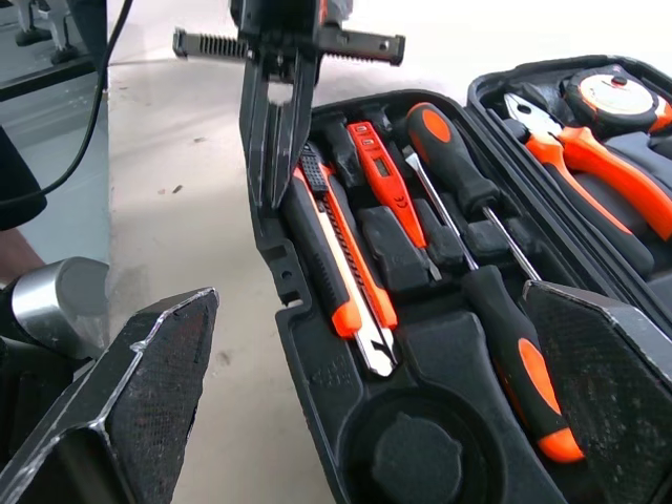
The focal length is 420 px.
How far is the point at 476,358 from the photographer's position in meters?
0.169

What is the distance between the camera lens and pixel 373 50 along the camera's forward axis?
19.9 centimetres

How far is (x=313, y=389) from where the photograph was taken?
164 mm

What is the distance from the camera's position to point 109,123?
313mm

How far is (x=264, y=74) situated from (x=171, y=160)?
0.114m

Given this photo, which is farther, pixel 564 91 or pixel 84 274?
pixel 84 274

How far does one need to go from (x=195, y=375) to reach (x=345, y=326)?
9.8 centimetres

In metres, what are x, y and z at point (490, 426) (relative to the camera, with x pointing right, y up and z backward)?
(0.060, -0.066, -0.154)

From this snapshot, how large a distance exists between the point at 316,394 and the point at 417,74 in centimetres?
26.3

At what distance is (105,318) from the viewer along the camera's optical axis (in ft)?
0.701

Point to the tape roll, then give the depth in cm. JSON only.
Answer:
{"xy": [617, 97], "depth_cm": 25.5}

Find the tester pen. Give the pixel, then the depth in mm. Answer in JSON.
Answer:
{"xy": [379, 177], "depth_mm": 234}

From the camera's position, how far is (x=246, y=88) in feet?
0.671

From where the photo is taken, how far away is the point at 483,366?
0.548ft

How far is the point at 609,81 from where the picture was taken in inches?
10.38

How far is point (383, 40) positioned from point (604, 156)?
5.46 inches

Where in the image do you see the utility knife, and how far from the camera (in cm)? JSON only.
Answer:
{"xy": [341, 274], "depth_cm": 19.3}

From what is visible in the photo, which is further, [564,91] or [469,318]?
[564,91]

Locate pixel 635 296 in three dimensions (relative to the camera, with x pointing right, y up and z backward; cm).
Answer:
(13.2, -1.9, -17.6)

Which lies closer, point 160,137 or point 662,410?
point 662,410
